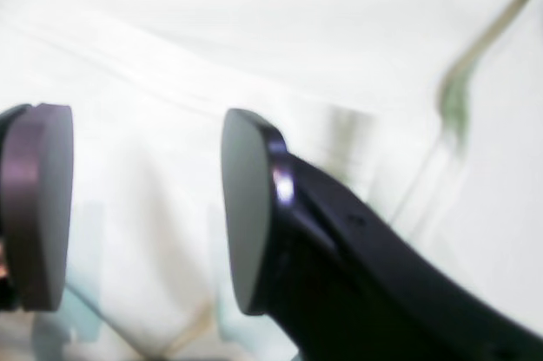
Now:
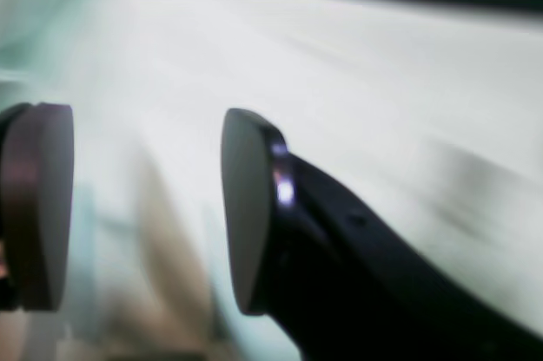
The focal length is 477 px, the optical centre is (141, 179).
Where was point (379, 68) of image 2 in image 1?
[184, 32]
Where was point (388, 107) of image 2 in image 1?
[197, 66]
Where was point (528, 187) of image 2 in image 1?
[328, 121]
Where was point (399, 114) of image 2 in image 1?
[207, 71]
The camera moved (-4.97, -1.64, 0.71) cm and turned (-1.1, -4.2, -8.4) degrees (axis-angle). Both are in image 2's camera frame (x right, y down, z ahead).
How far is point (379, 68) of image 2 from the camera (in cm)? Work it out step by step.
Match in image 1: (184, 32)
Lens distortion: small
With the camera's turn undone = (184, 32) rotated by (1.1, 4.2, 8.4) degrees = (242, 31)
Shift in x = 242 − 379 = -137 px
Pixels from centre = 242 − 141 = 101 px
Depth = (focal length × move right − pixels from centre × move ahead) ÷ shift = (477 × (-4.97) − 101 × 0.71) ÷ (-137) = (-2370.69 − 71.71) ÷ (-137) = -2442.4 ÷ (-137) = 17.8 cm
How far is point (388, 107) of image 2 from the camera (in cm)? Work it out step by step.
Match in image 1: (197, 66)
Lens distortion: small
With the camera's turn undone = (197, 66) rotated by (1.1, 4.2, 8.4) degrees = (250, 67)
Shift in x = 250 − 388 = -138 px
Pixels from centre = 250 − 141 = 109 px
Depth = (focal length × move right − pixels from centre × move ahead) ÷ shift = (477 × (-4.97) − 109 × 0.71) ÷ (-138) = (-2370.69 − 77.39) ÷ (-138) = -2448.08 ÷ (-138) = 17.7 cm
